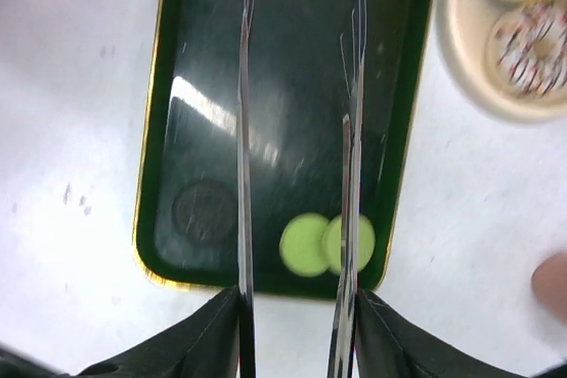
(1) Say how far the tool tip is from the white sprinkled donut. No need to be exact.
Solution: Approximately 26cm.
(2) Say how far the tool tip is from the dark green tray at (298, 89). No need to be exact.
Solution: Approximately 20cm.
